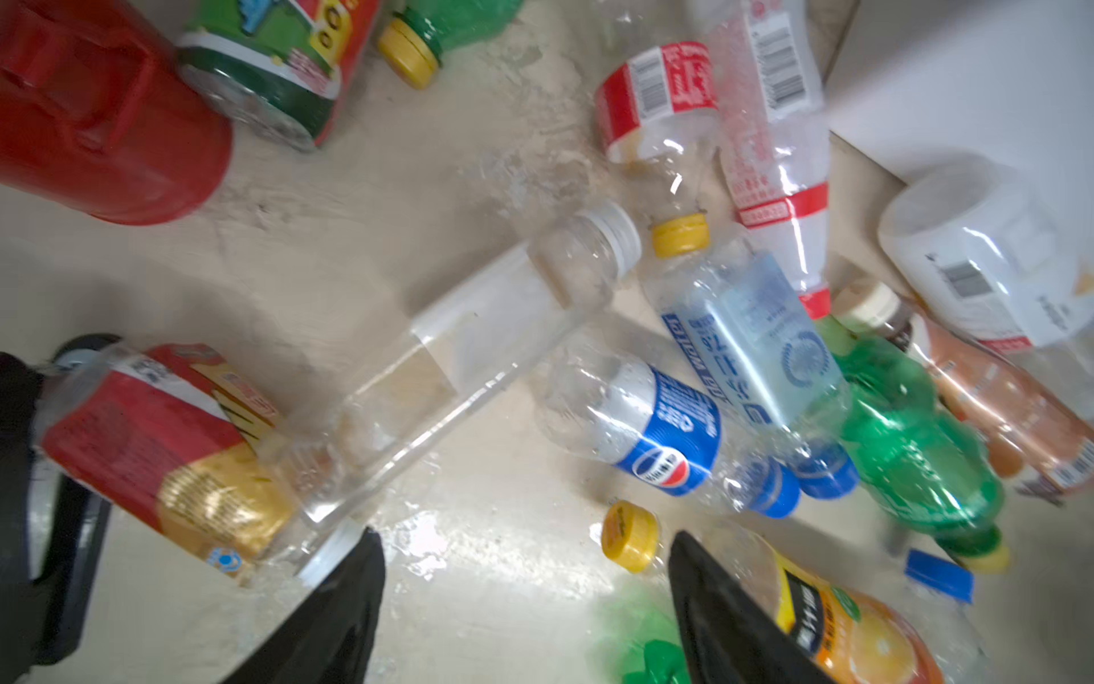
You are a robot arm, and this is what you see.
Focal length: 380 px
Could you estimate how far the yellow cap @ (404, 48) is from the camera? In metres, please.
Looks like 0.20 metres.
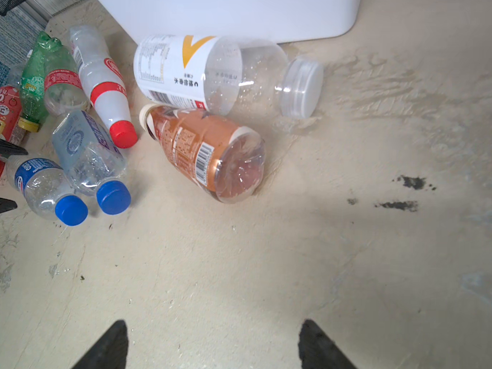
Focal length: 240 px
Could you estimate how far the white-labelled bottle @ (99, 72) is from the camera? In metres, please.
Looks like 0.32 metres.
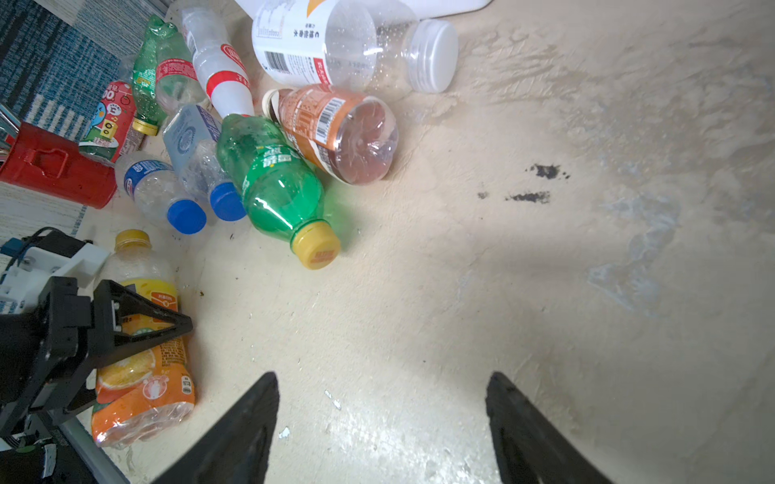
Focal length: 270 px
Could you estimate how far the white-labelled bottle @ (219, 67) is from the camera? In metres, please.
Looks like 0.31 metres.
